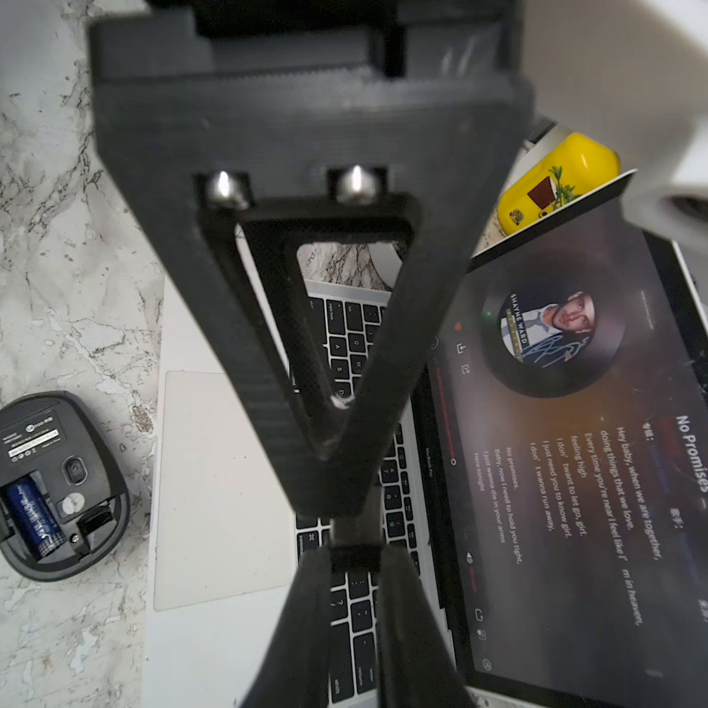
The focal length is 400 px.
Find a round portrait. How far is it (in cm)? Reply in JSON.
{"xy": [551, 333], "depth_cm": 28.6}
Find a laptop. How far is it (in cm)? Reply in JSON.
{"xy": [583, 517], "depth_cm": 25.4}
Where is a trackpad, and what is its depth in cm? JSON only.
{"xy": [225, 517], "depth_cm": 26.3}
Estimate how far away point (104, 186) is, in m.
0.302
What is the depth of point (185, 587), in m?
0.240
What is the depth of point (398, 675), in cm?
6.3
